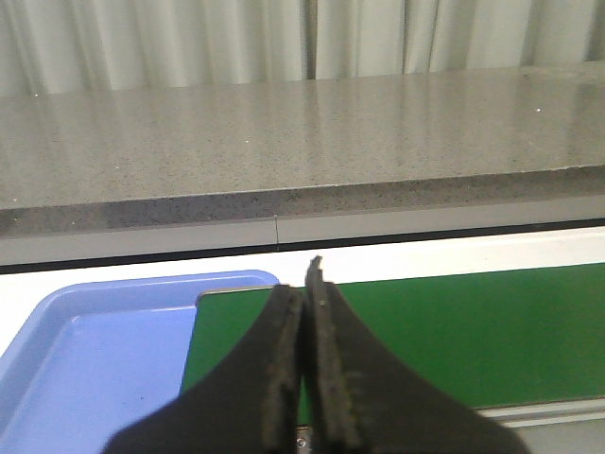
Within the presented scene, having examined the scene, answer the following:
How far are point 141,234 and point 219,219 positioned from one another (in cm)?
10.4

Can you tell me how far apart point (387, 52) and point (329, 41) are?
0.473 feet

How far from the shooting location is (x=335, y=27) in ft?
3.674

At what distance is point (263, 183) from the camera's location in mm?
608

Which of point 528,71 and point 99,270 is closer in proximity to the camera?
point 99,270

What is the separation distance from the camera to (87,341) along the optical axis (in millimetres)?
488

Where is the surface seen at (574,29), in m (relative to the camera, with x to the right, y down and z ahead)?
(0.672, -0.437, 1.159)

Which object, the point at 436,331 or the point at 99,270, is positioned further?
the point at 99,270

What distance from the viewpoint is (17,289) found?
578 mm

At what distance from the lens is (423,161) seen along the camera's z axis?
0.644 metres

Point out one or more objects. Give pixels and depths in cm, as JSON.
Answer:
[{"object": "blue tray", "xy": [94, 340], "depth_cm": 48.9}]

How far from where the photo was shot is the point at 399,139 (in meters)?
0.731

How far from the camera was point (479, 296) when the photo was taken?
1.376ft

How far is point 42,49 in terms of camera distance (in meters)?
1.064

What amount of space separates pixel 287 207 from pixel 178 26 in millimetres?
685

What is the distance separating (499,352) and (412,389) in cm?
33.0

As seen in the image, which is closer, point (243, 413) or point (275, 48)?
point (243, 413)

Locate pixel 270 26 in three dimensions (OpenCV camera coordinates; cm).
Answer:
(-7.8, -42.9, 111.0)
